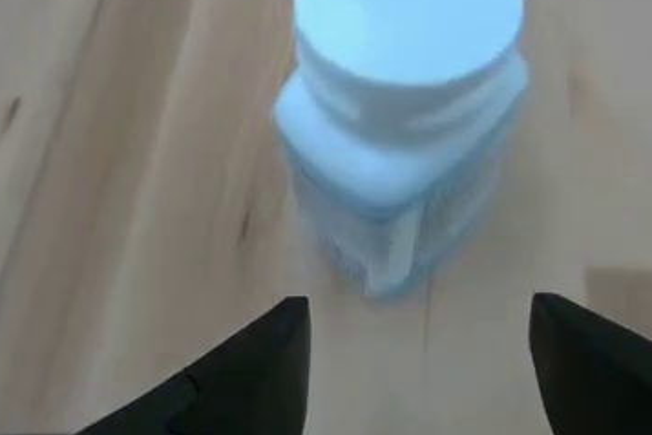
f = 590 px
Which direction, up or down in its own view, must the hand go to point right at the small pale-blue-capped medicine bottle @ (399, 105)? up
How far to the side of the end effector does the small pale-blue-capped medicine bottle @ (399, 105) lie in cm? left 0.5
